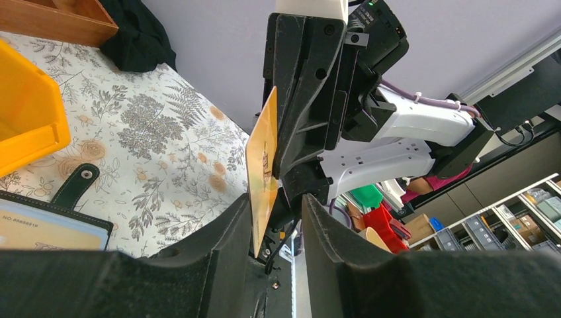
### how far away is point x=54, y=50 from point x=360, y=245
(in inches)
20.6 in

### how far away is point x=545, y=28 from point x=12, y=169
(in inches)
38.4 in

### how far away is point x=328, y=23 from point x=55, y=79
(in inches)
15.2 in

